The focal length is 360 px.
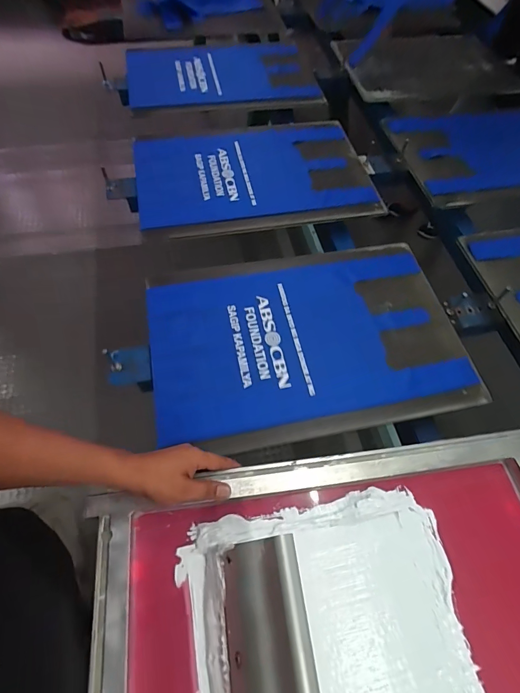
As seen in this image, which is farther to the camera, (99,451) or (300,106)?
(300,106)

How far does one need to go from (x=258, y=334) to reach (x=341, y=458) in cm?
28.6

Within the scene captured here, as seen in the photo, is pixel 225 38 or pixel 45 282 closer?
pixel 225 38

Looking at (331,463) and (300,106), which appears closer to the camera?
(331,463)

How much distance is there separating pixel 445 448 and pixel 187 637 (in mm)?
431

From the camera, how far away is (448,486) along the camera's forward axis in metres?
0.572

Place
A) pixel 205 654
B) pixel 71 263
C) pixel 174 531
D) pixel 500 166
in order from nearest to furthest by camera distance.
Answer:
pixel 205 654 → pixel 174 531 → pixel 500 166 → pixel 71 263

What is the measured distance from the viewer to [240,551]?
410 millimetres

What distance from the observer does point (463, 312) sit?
766mm

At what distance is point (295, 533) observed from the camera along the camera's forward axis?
0.489 meters

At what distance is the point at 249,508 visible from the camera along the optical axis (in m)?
0.501

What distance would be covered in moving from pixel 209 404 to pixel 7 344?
189.5 cm

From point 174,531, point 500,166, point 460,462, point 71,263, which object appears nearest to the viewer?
point 174,531

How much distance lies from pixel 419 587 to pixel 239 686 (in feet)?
0.829

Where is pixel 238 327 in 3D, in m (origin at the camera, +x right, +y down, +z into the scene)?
(-0.043, -0.038, 0.711)

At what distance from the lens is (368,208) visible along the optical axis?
0.885m

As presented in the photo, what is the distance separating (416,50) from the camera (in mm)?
1179

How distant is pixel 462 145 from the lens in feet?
3.911

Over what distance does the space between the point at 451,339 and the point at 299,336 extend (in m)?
0.291

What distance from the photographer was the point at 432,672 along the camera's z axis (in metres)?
0.426

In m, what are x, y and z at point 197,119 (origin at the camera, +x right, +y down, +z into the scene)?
(-0.182, -0.666, 1.060)

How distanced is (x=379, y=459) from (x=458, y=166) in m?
0.870

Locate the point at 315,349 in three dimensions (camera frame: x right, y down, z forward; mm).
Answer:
(106, 7, 688)
